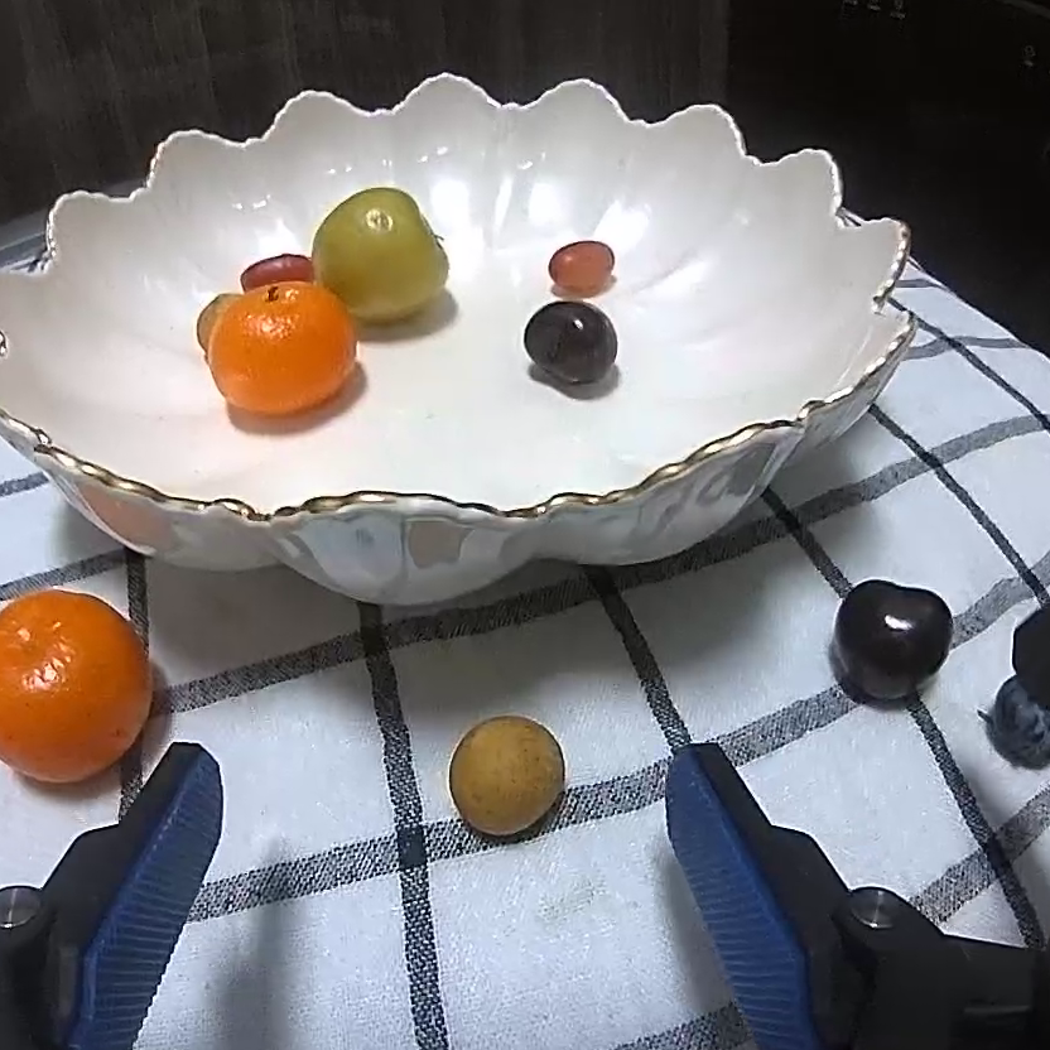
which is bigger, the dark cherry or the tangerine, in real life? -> The tangerine.
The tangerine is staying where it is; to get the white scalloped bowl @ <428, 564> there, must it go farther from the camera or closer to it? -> Farther.
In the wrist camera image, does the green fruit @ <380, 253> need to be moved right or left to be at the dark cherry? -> Right.
